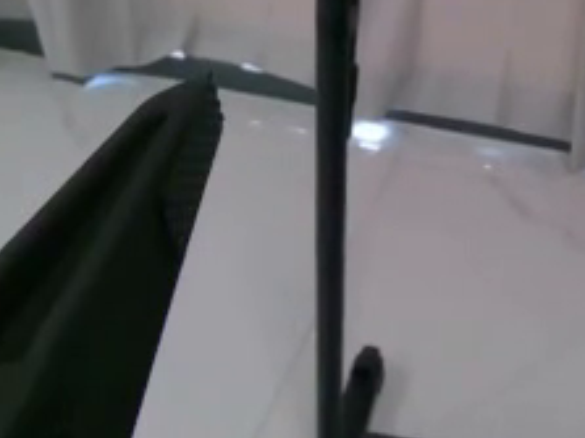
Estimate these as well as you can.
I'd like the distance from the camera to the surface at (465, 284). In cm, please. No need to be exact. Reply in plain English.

About 121 centimetres from the camera.

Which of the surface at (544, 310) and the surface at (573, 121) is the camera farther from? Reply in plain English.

Probably the surface at (573, 121).

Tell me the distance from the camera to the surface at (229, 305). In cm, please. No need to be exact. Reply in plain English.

It's about 119 centimetres away.

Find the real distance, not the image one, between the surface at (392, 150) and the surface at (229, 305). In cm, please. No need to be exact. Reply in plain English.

About 46 centimetres apart.

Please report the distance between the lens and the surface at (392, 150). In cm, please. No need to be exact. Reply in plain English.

149 centimetres from the camera.

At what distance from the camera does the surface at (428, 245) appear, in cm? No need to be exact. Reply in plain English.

Somewhere near 128 centimetres.

